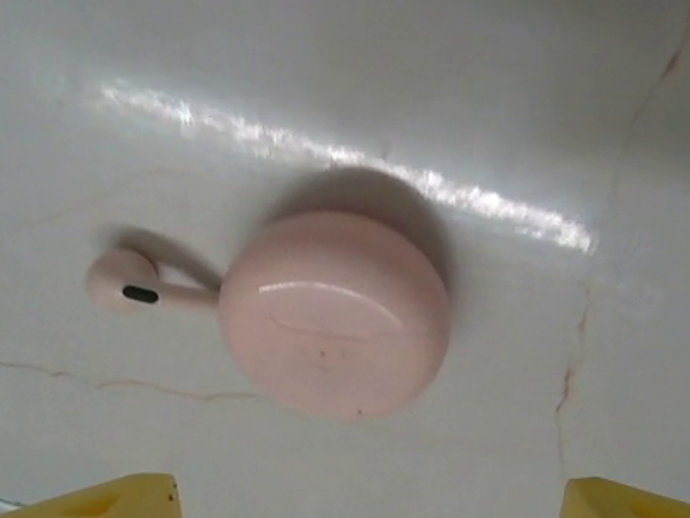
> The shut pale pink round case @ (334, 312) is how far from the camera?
Its depth is about 13.2 cm.
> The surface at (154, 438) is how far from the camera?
Its depth is about 19.5 cm.
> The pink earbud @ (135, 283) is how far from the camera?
Its depth is about 15.2 cm.
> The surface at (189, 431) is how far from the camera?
Its depth is about 19.1 cm.
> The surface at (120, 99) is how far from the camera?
Its depth is about 13.8 cm.
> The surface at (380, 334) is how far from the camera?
Its depth is about 13.3 cm.
